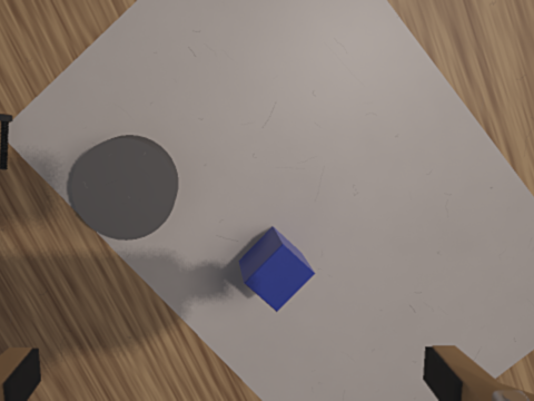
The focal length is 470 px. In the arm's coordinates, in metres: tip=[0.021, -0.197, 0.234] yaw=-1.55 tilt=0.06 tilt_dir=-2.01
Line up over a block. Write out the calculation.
Block: at (275, 269)
Spot straight below the gripper: (214, 214)
Gap right in the picture ≈ 0.034 m
Gap up in the picture ≈ -0.024 m
Picture right, in the arm's axes = (cos(yaw), sin(yaw)) = (cos(-1.55), sin(-1.55)) = (0.021, -1.000)
Picture up, in the arm's axes = (-sin(yaw), cos(yaw)) = (1.000, 0.021)
Move = gap right × picture right + gap up × picture up = 0.034 × (0.021, -1.000) + (-0.024) × (1.000, 0.021) = (-0.023, -0.035) m
New position = tip + move = (0.021, -0.197) + (-0.023, -0.035) = (-0.002, -0.232) m
Length of the move = √((-0.023)² + (-0.035)²) = 0.042 m
Lined up before the move (within 0.02 m)? 0.042 ≥ 0.02, so no
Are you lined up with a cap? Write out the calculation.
Cap: at (125, 187)
Spot straight below the gripper: (214, 214)
Gap right in the picture ≈ -0.053 m
Gap up in the picture ≈ 0.023 m
Picture right, in the arm's axes = (cos(yaw), sin(yaw)) = (cos(-1.55), sin(-1.55)) = (0.021, -1.000)
Picture up, in the arm's axes = (-sin(yaw), cos(yaw)) = (1.000, 0.021)
Move = gap right × picture right + gap up × picture up = -0.053 × (0.021, -1.000) + 0.023 × (1.000, 0.021) = (0.022, 0.053) m
New position = tip + move = (0.021, -0.197) + (0.022, 0.053) = (0.043, -0.144) m
Length of the move = √(0.022² + 0.053²) = 0.057 m
Lined up (within 0.02 m)? 0.057 ≥ 0.02, so no
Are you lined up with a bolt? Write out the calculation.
Bolt: at (3, 139)
Spot straight below the gripper: (214, 214)
Gap right in the picture ≈ -0.127 m
Gap up in the picture ≈ 0.050 m
Picture right, in the arm's axes = (cos(yaw), sin(yaw)) = (cos(-1.55), sin(-1.55)) = (0.021, -1.000)
Picture up, in the arm's axes = (-sin(yaw), cos(yaw)) = (1.000, 0.021)
Move = gap right × picture right + gap up × picture up = -0.127 × (0.021, -1.000) + 0.050 × (1.000, 0.021) = (0.047, 0.128) m
New position = tip + move = (0.021, -0.197) + (0.047, 0.128) = (0.068, -0.069) m
Length of the move = √(0.047² + 0.128²) = 0.136 m
Lined up (within 0.02 m)? 0.136 ≥ 0.02, so no
